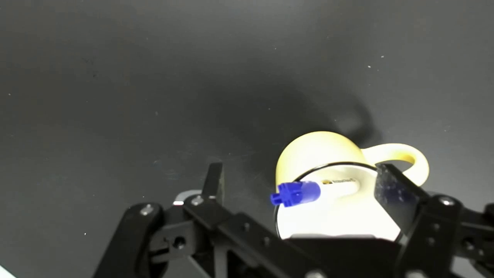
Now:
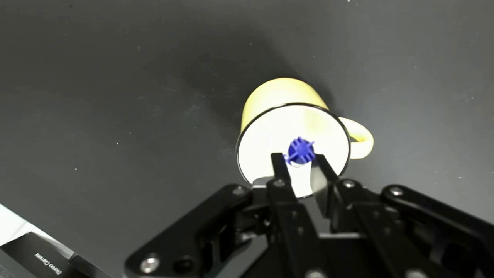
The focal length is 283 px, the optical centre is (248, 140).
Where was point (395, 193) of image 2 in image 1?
on the gripper
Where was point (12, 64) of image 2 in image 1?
[33, 129]
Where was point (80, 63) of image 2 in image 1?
[98, 128]
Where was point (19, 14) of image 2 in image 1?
[44, 84]
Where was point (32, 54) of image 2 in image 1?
[52, 120]
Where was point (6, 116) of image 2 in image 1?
[21, 179]
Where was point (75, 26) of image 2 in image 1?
[96, 93]
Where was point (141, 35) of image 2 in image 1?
[159, 101]
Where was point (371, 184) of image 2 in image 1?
hidden
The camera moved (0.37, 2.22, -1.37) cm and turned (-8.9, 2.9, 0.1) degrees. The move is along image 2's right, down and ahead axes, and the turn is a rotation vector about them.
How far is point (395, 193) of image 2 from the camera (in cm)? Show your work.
Same point in image 1: it moves with the camera, so can't triangulate
Depth ≈ 11.8 cm
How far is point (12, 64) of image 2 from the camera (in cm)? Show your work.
Same point in image 1: (33, 129)
Lens distortion: small
Corrected for the turn = (33, 129) rotated by (8.9, -2.9, -0.1) degrees = (5, 83)
Disparity in y = 83 − 64 = 19 px
Pixels from centre = 83 − 140 = -57 px
Depth = (focal length × move down − pixels from centre × move ahead) ÷ disparity = (283 × 2.22 − (-57) × (-1.37)) ÷ 19 = (628.26 − 78.09) ÷ 19 = 550.17 ÷ 19 = 29.0 cm
